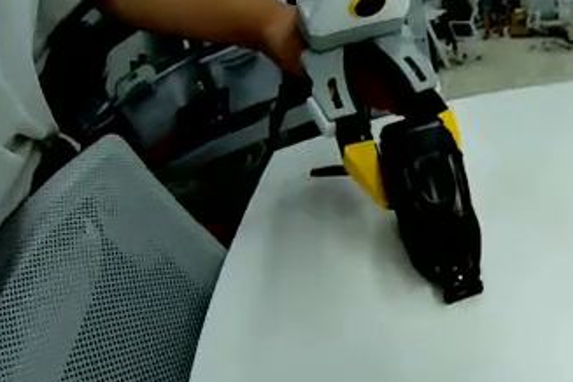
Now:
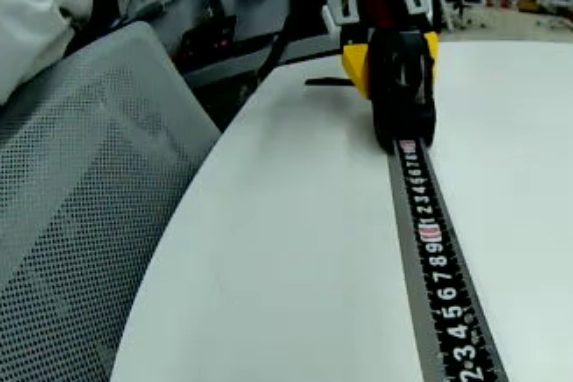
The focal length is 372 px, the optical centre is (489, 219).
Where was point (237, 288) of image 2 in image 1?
out of view
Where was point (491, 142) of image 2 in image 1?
[538, 238]
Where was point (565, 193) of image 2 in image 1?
out of view
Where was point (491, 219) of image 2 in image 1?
[565, 357]
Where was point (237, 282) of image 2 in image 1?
out of view
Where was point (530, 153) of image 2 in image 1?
out of view
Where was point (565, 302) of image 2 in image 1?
out of view
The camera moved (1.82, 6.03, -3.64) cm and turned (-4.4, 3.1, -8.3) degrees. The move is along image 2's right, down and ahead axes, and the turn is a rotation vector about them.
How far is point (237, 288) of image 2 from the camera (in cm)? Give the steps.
Same point in image 1: out of view, so can't triangulate
Depth by eye ~ 16.3 cm
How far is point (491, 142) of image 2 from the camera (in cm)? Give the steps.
Same point in image 1: (538, 238)
Lens distortion: small
With the camera's turn undone = (538, 238) rotated by (4.4, -3.1, 8.3) degrees = (516, 215)
Shift in y = 215 - 142 = 73 px
Pixels from centre = 215 - 219 = -4 px
Depth = (focal length * move down - pixels from centre * move ahead) / shift = (372 * 6.03 - (-4) * (-3.64)) / 73 = (2243.16 - 14.56) / 73 = 2228.6 / 73 = 30.5 cm
